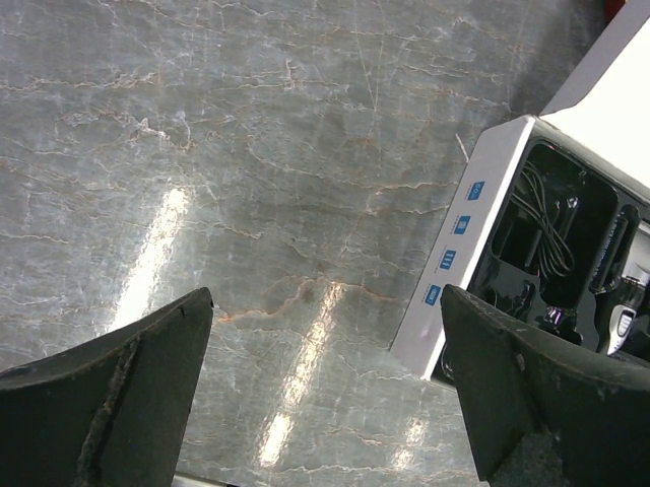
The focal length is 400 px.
<question>Find the left/right offset of the box seen at [594, 121] relative to the tips of the gripper. Use a full sentence.</question>
<answer>Compared with the fingertips, the box seen at [594, 121] sits off to the side by 7.5 inches to the right.</answer>
<question>Moving forward 3 inches along where it's aimed, does the hand stay short of the box seen at [594, 121]?</question>
<answer>yes</answer>
